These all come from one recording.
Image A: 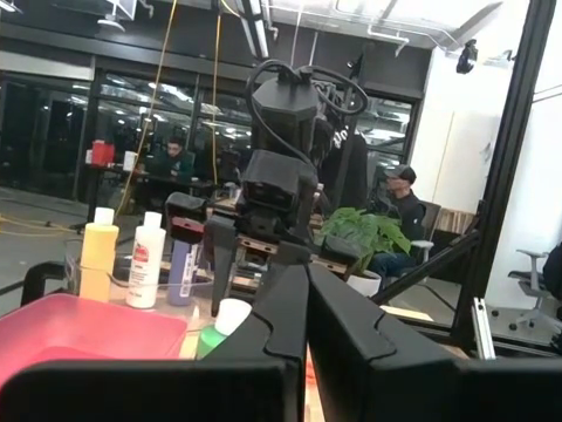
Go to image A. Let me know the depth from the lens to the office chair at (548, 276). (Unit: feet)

about 10.4 ft

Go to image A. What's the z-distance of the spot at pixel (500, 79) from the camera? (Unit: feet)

about 12.8 ft

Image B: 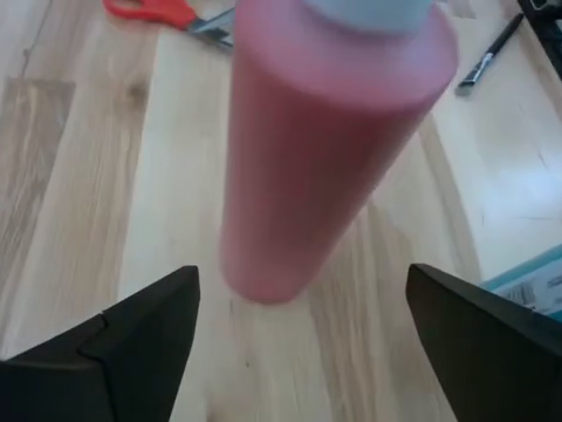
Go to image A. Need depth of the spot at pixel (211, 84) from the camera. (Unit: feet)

about 14.2 ft

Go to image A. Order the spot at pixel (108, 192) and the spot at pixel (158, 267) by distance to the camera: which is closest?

the spot at pixel (158, 267)

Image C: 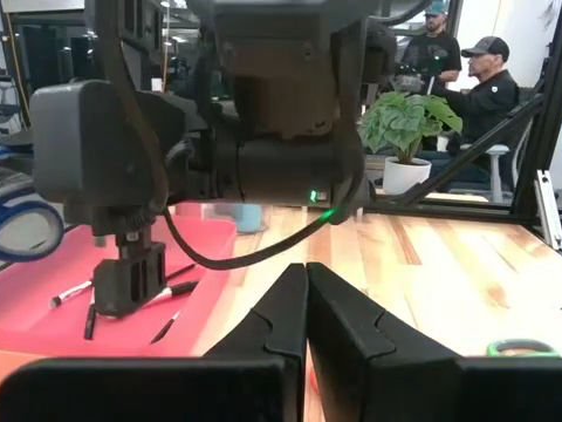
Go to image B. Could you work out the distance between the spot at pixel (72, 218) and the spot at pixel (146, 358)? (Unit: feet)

about 0.5 ft

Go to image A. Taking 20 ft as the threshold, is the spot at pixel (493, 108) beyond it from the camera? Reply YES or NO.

NO

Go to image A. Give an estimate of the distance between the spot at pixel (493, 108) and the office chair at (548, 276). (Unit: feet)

about 5.8 ft

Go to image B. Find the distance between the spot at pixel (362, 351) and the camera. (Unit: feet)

about 0.6 ft

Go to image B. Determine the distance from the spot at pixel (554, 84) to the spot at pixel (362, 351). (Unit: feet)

about 0.9 ft

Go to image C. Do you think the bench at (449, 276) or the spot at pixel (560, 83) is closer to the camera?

the bench at (449, 276)

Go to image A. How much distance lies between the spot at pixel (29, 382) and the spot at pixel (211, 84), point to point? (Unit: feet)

about 15.1 ft

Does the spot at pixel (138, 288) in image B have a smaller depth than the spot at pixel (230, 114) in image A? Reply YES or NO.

YES

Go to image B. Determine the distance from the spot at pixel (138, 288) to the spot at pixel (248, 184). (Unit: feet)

about 0.3 ft

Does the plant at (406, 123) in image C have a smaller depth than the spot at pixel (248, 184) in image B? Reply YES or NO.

NO

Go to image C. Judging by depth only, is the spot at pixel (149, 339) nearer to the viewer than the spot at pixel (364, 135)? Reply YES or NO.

YES

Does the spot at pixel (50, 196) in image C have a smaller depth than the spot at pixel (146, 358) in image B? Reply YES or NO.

NO

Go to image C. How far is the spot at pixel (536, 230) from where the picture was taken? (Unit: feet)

about 2.3 ft

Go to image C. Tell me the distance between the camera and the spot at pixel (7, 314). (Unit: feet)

about 1.2 ft

